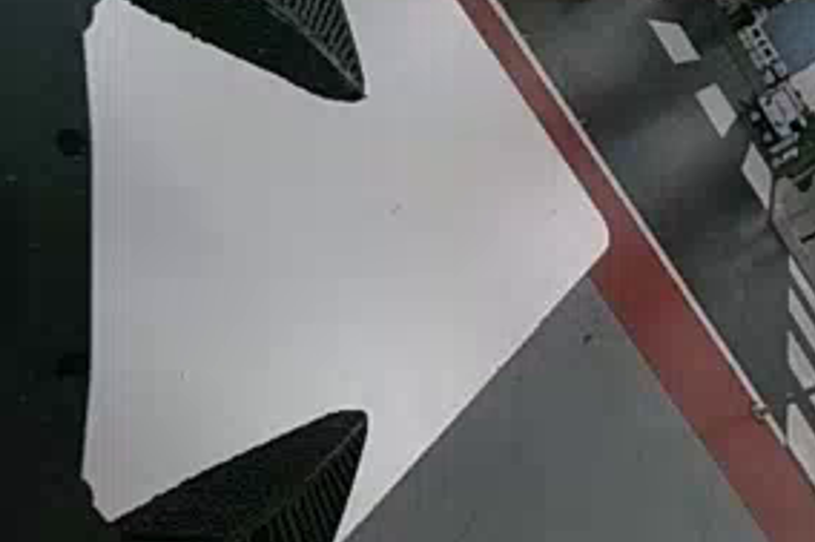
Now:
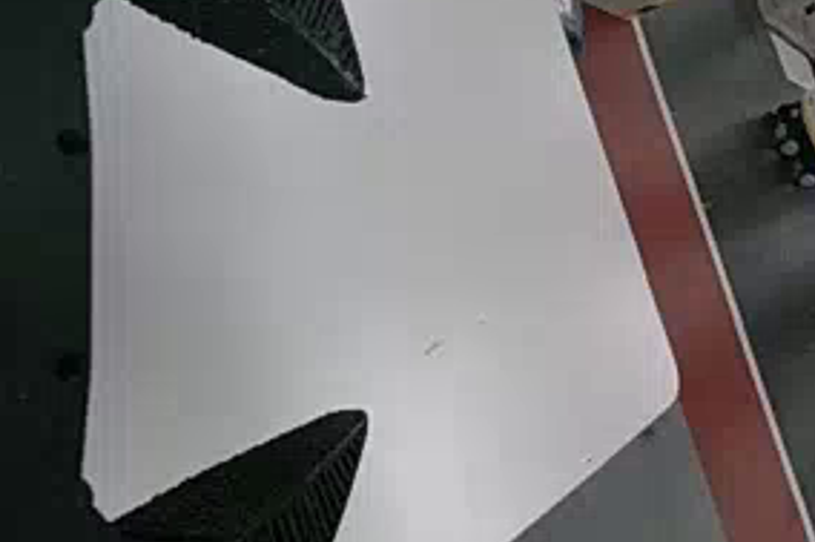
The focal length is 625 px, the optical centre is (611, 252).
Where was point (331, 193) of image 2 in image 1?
[265, 87]
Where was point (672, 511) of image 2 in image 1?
[628, 402]
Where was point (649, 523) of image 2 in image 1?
[611, 417]
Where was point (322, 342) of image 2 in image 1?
[305, 209]
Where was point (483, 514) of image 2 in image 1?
[483, 336]
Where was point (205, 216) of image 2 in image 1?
[167, 111]
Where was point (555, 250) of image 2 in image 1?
[471, 128]
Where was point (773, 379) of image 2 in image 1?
[685, 268]
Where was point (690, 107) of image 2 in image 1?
[540, 30]
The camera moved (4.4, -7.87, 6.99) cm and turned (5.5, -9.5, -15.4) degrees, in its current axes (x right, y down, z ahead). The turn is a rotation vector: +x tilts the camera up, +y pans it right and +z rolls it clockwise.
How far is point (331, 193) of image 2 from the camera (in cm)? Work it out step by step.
Same point in image 1: (265, 87)
Lens distortion: small
Corrected for the turn = (265, 87) rotated by (-5.5, 9.5, 15.4) degrees = (438, 93)
Shift in x = 438 - 331 = 107 px
Pixels from centre = 438 - 611 = -173 px
Depth = (focal length * move right - pixels from centre * move ahead) / shift = (625 * 4.4 - (-173) * 6.99) / 107 = (2750 - (-1209.27)) / 107 = 3959.27 / 107 = 37.0 cm
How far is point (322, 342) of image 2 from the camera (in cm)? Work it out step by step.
Same point in image 1: (305, 209)
Lens distortion: small
Corrected for the turn = (305, 209) rotated by (-5.5, 9.5, 15.4) degrees = (438, 208)
Shift in y = 208 - 342 = -134 px
Pixels from centre = 208 - 252 = -44 px
Depth = (focal length * move down - pixels from centre * move ahead) / shift = (625 * (-7.87) - (-44) * 6.99) / (-134) = (-4918.75 - (-307.56)) / (-134) = -4611.19 / (-134) = 34.4 cm
